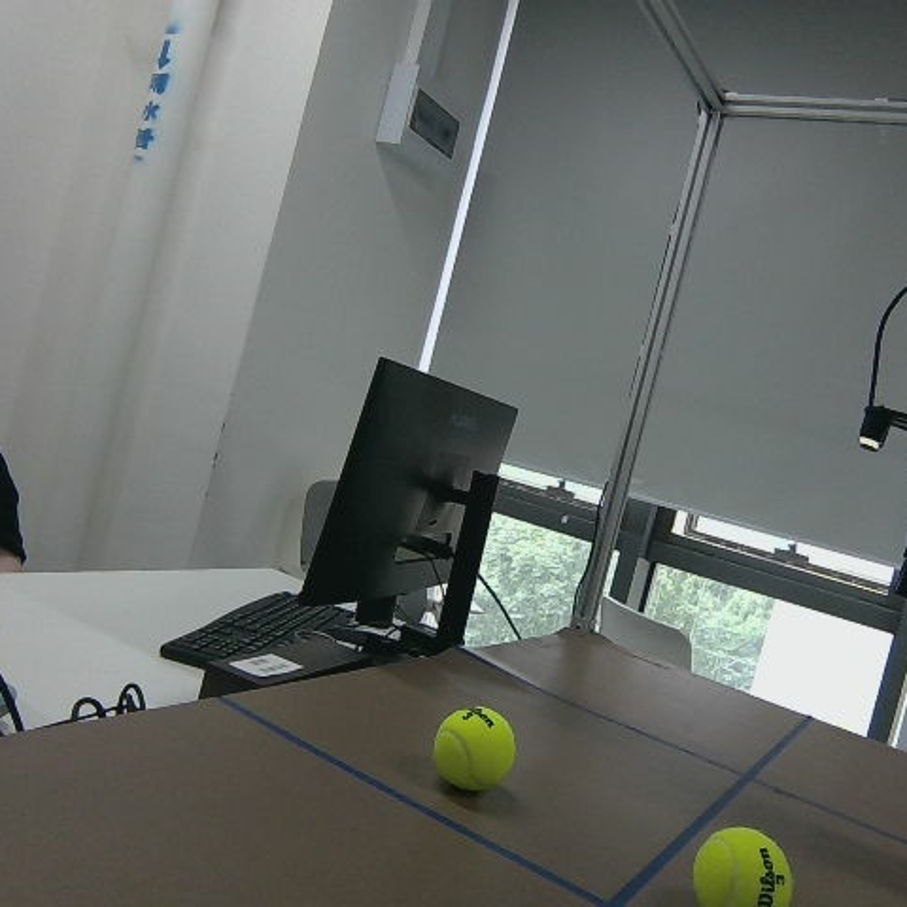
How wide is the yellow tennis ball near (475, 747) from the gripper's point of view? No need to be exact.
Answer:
7 cm, roughly.
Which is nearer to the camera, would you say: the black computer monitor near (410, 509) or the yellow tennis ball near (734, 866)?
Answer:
The yellow tennis ball is nearer the lens.
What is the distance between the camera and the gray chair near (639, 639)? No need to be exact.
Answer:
Close to 221 cm.
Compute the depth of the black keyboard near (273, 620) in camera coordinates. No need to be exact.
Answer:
The camera is 137 cm from the black keyboard near (273, 620).
